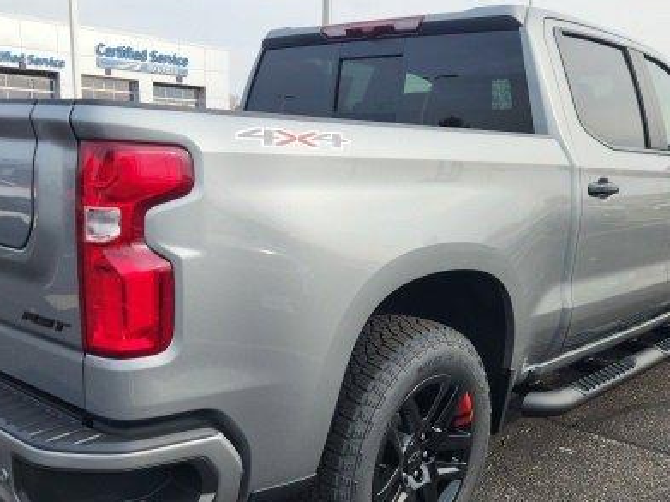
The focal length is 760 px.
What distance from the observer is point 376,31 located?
340 cm

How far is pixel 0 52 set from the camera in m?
35.3

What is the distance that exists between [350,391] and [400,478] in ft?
1.30

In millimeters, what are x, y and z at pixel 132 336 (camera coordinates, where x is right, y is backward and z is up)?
(-437, -1622, -185)

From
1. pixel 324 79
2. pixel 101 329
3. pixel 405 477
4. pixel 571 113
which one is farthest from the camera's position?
pixel 324 79

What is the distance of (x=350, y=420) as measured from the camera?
2.07 meters

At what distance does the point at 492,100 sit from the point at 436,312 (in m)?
0.92

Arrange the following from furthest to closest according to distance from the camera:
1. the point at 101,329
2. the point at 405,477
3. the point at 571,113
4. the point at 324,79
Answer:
the point at 324,79, the point at 571,113, the point at 405,477, the point at 101,329

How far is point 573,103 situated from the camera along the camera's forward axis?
3.08 meters

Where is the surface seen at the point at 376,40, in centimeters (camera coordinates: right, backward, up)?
(18, -344, 93)

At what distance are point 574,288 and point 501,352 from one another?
49cm

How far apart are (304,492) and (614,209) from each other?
1.82 metres

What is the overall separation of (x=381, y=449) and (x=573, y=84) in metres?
1.76

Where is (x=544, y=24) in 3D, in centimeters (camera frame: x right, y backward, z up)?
(81, -307, 88)

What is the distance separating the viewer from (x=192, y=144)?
1.66 meters

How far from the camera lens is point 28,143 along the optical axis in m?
1.71

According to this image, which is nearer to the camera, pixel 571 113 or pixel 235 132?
pixel 235 132

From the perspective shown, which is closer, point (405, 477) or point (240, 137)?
point (240, 137)

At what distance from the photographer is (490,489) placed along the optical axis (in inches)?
120

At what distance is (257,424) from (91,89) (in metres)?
39.6

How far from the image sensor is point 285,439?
1.88 meters

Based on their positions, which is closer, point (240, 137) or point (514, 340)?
point (240, 137)

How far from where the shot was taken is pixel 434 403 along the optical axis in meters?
2.41
